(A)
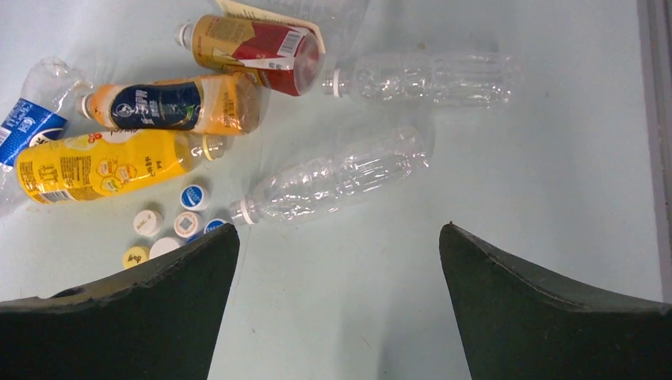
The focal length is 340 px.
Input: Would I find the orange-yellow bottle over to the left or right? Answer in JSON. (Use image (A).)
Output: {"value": "left"}
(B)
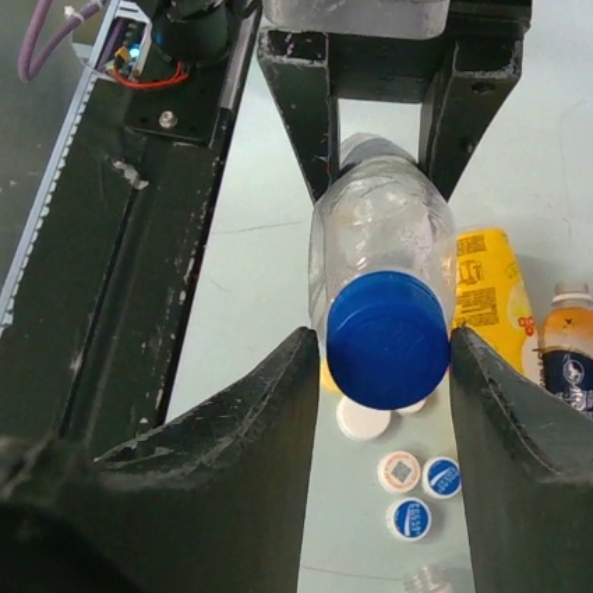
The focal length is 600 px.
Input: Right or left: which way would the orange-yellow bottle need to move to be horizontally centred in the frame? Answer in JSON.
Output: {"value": "left"}
